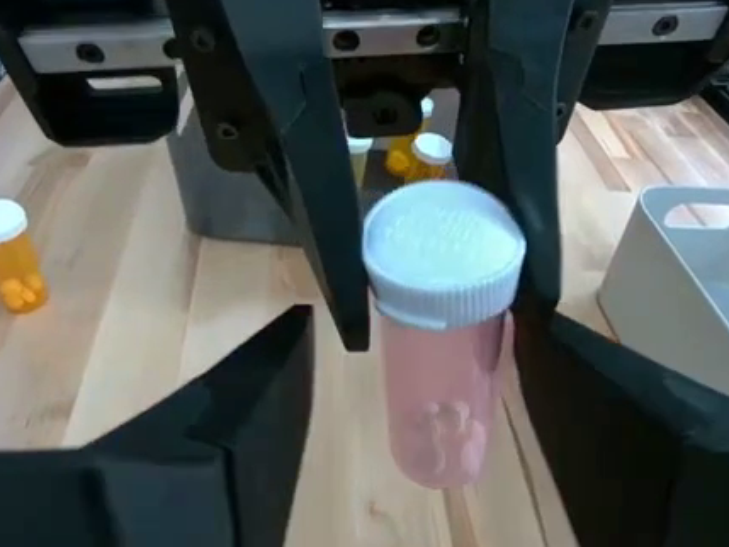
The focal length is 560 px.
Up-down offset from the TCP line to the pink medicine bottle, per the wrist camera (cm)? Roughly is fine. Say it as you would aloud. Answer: up: three centimetres
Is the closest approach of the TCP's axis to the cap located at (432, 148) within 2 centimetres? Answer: no
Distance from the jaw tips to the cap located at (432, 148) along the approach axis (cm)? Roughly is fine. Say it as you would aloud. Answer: twenty-six centimetres
